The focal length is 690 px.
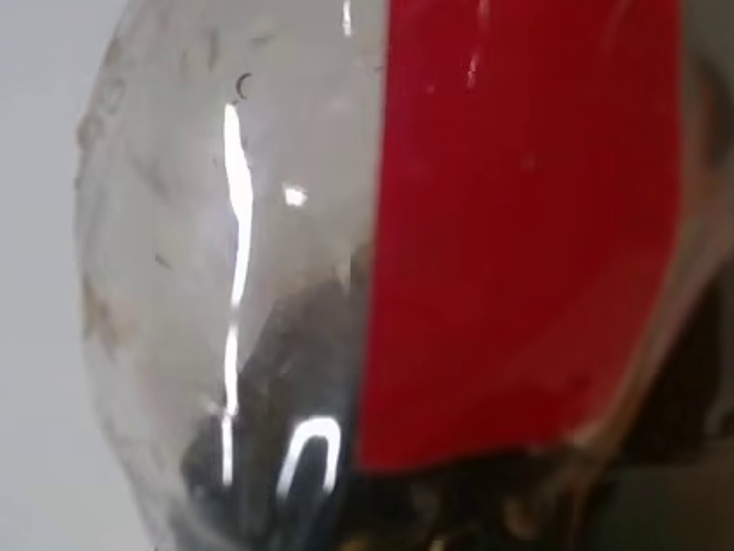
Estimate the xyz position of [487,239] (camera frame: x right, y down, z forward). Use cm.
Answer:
(2.7, -0.8, 15.4)

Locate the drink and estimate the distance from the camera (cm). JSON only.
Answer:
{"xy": [562, 548], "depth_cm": 6.4}

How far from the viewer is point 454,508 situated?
64 millimetres

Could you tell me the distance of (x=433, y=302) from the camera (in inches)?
5.84

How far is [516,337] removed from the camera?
14.9 cm

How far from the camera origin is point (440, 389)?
0.456 feet

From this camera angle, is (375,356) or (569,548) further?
(375,356)

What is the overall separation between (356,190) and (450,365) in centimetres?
5.2

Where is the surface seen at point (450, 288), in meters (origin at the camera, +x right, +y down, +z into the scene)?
(0.018, 0.003, 0.150)

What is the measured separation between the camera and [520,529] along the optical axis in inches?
2.50

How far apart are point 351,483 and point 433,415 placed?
7.0 centimetres

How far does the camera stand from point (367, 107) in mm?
172

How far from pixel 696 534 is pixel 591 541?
2.03 inches

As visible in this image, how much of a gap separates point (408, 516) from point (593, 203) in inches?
4.67

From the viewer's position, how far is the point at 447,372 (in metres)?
0.142

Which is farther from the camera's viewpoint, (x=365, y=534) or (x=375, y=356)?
(x=375, y=356)

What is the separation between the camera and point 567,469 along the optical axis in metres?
0.090

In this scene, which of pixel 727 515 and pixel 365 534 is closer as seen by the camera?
pixel 365 534
